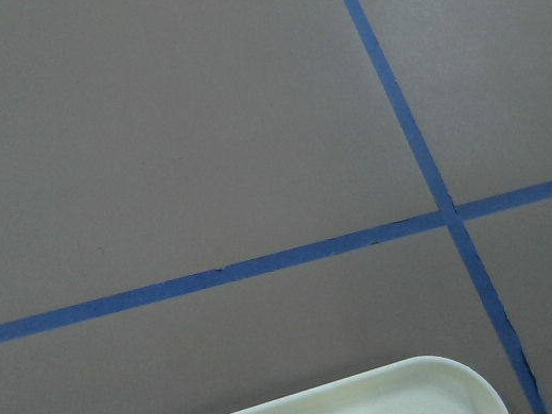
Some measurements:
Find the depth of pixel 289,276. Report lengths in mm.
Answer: about 265 millimetres
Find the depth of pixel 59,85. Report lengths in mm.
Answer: about 326 millimetres
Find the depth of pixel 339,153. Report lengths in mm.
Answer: about 300 millimetres
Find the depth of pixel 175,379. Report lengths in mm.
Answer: about 242 millimetres
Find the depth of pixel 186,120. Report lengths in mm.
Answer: about 312 millimetres
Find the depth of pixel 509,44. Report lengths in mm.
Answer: about 336 millimetres
